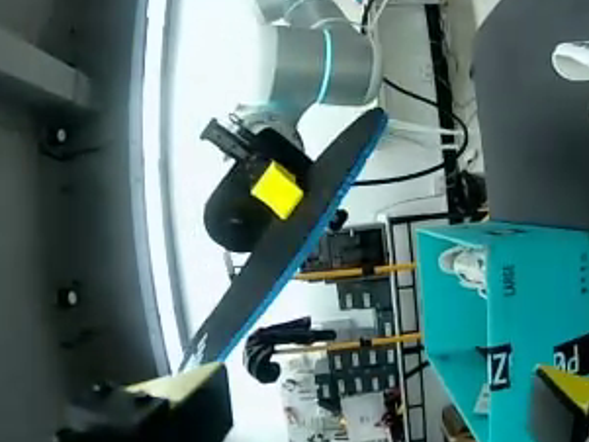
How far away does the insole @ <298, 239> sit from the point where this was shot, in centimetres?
21.8 centimetres.
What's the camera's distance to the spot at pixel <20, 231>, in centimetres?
263.9 centimetres.
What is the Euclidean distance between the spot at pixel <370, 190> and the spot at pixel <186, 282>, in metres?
1.761 metres.
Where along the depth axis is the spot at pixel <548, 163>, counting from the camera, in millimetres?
515 millimetres.
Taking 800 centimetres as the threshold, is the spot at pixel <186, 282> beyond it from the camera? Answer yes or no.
No.
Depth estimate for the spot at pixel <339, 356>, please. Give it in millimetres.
2872 millimetres.
